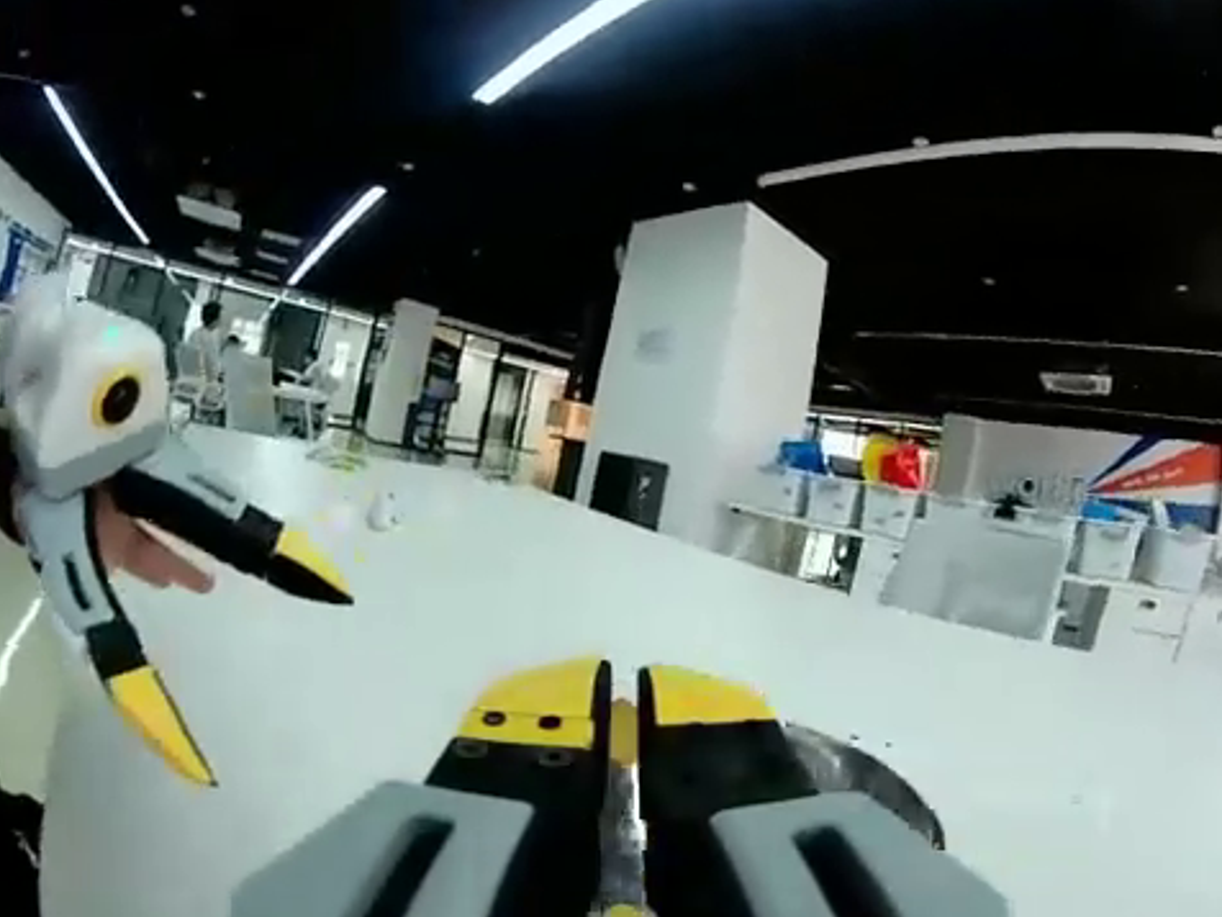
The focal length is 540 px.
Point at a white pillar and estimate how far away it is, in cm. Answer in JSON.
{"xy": [712, 340], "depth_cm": 306.6}
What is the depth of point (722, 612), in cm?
77.9
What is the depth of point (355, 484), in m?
1.135
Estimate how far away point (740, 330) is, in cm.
306.0
